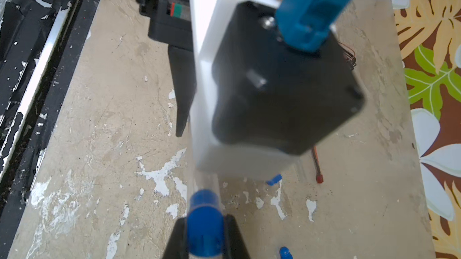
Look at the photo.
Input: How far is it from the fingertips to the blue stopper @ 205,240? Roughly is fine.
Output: about 12 mm
